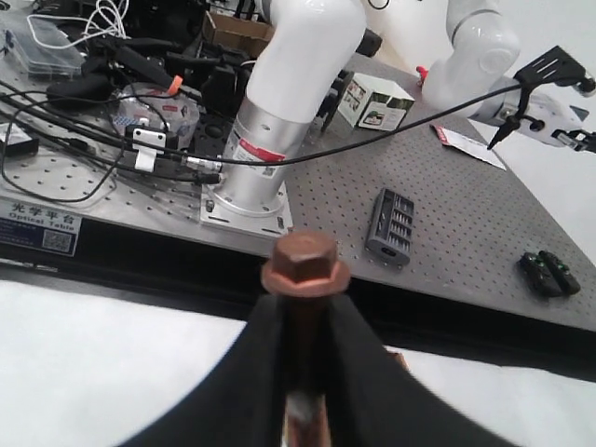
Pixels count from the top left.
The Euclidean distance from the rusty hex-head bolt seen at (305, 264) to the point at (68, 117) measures 62 centimetres.
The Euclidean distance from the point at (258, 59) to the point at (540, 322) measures 61 centimetres.
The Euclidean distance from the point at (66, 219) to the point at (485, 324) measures 62 centimetres.
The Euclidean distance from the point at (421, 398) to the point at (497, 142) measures 70 centimetres.
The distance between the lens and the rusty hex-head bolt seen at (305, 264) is 10 centimetres.
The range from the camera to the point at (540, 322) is 75 centimetres.
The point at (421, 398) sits 7 centimetres from the camera.
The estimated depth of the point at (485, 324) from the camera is 73 centimetres.
